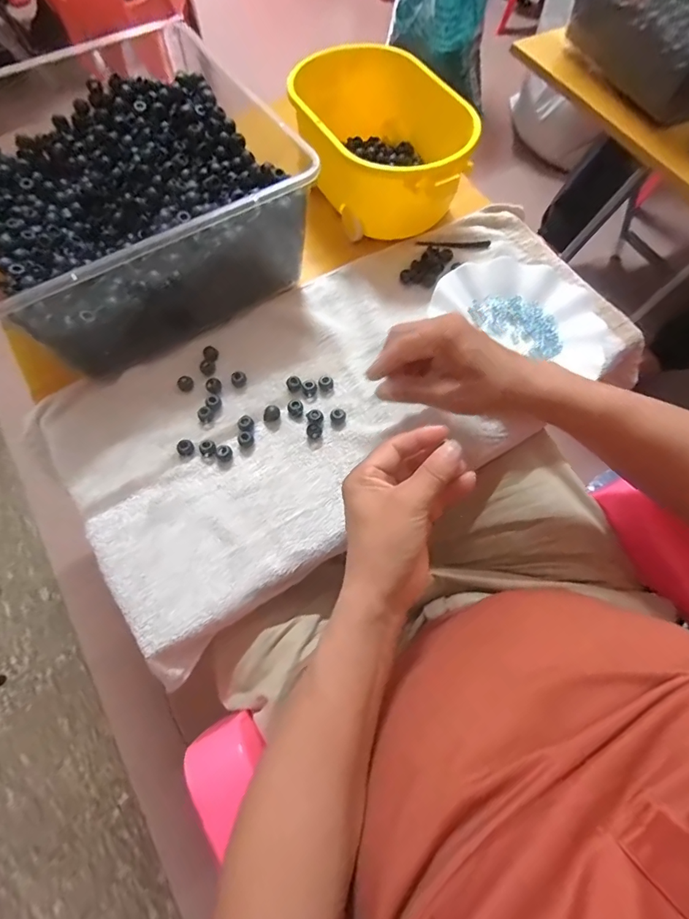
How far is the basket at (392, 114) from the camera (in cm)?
52.9
